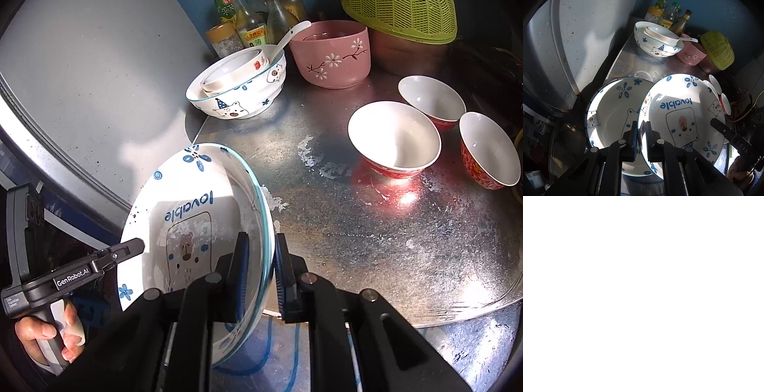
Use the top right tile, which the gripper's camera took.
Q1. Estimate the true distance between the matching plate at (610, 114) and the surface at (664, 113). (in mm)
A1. I get 98 millimeters.

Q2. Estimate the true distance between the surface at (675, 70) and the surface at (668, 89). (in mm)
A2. I get 224 millimeters.

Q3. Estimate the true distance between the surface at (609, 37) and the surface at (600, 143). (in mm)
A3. I get 318 millimeters.

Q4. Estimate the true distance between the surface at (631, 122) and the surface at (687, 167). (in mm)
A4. I get 139 millimeters.

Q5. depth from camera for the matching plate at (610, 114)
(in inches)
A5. The camera is 6.5 inches from the matching plate at (610, 114).

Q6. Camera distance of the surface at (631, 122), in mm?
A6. Around 176 millimeters.

